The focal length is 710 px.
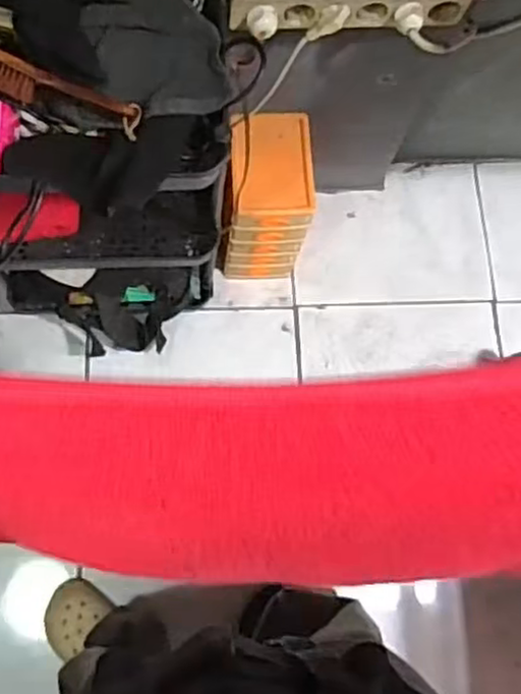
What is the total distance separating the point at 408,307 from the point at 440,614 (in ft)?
1.778

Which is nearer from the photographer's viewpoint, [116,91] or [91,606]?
[116,91]

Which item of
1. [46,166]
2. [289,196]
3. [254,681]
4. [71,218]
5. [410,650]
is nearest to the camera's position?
[254,681]

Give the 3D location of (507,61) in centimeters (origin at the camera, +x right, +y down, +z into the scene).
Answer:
(40.5, -47.2, 117.3)

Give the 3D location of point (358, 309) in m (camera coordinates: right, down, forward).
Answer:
(0.187, -0.074, 1.376)

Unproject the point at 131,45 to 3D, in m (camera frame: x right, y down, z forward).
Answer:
(-0.133, -0.312, 0.704)

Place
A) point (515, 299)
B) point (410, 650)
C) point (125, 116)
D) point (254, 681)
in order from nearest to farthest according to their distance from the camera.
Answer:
point (254, 681)
point (125, 116)
point (410, 650)
point (515, 299)

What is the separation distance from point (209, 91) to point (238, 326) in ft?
2.118

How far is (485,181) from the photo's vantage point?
4.828 feet

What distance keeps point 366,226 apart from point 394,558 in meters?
1.161

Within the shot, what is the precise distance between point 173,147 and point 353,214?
742 millimetres

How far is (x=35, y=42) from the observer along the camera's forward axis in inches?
27.52

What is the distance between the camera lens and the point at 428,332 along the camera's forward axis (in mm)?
1371

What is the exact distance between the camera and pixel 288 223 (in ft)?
3.692

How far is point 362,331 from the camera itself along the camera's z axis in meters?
1.372

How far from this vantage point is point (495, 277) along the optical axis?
4.599 ft

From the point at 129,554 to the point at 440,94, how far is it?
113.0 cm

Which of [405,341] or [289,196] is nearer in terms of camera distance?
[289,196]

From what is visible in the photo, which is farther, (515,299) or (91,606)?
(515,299)

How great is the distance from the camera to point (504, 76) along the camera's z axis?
119.7 centimetres

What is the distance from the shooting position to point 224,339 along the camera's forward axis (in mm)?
1321

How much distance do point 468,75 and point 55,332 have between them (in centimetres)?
87.3

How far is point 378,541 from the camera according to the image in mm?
301
